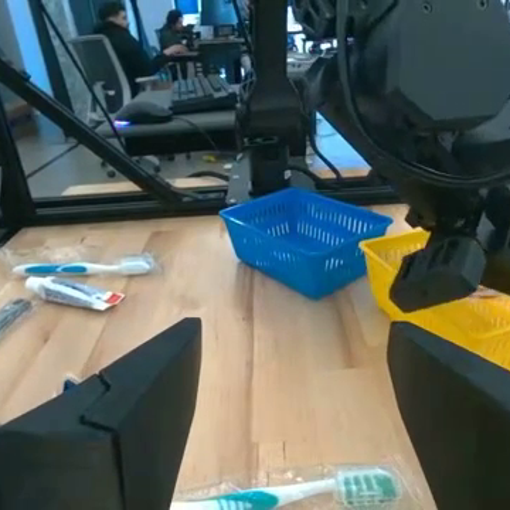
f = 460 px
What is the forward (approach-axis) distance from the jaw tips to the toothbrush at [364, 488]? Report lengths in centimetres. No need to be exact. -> 9 centimeters
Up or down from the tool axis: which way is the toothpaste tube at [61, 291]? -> down
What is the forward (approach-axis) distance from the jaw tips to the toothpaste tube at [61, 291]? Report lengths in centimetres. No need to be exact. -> 32 centimeters
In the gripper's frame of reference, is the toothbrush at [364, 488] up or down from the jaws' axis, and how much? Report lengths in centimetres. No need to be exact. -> 15 centimeters down
